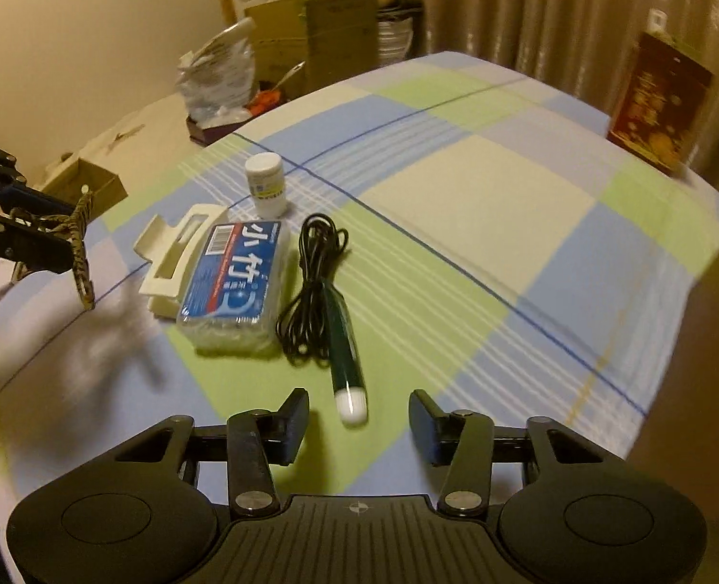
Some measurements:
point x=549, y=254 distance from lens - 233 millimeters
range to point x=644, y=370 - 173 millimeters
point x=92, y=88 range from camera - 1016 millimeters
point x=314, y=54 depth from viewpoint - 898 millimeters
